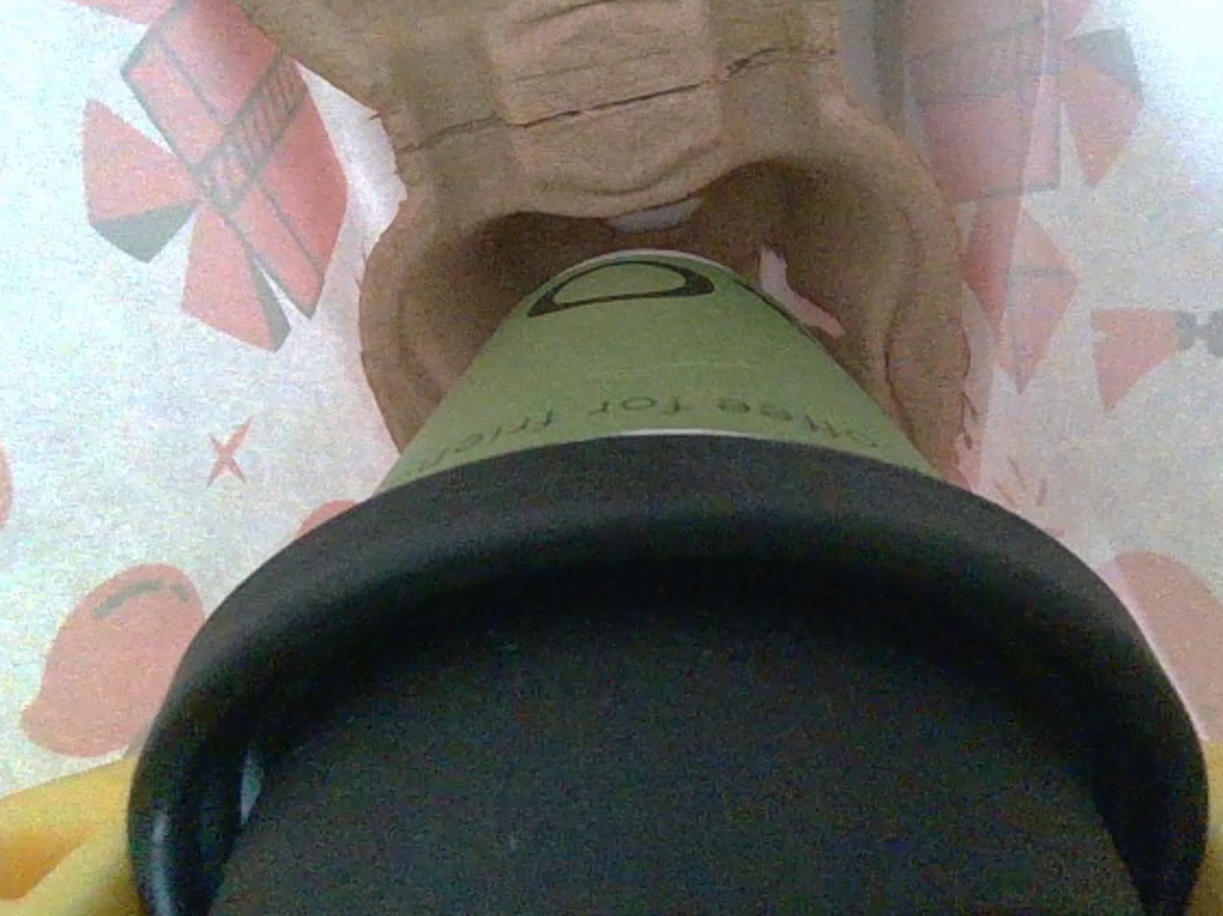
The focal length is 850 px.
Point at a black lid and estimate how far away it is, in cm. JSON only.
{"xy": [908, 588], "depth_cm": 5.8}
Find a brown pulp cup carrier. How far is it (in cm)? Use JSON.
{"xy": [566, 77], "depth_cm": 12.9}
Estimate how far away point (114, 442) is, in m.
0.20
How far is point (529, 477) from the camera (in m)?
0.06
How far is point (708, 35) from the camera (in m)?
0.13
